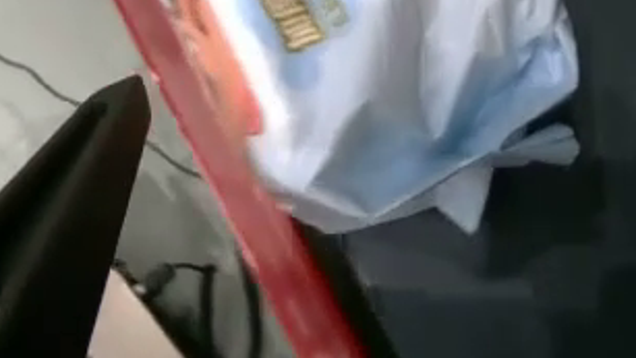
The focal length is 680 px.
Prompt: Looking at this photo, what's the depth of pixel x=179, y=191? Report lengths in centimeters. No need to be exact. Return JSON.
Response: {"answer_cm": 107}

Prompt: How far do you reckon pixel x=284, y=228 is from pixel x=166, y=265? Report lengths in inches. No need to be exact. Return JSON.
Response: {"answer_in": 34}

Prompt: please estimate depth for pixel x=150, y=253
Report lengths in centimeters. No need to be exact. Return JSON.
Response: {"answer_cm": 105}

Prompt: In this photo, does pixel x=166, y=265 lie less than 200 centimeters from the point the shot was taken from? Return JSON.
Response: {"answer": true}

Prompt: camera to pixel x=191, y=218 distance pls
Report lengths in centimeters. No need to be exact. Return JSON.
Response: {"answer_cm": 107}

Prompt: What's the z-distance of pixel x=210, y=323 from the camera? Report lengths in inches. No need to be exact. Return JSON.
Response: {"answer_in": 41}

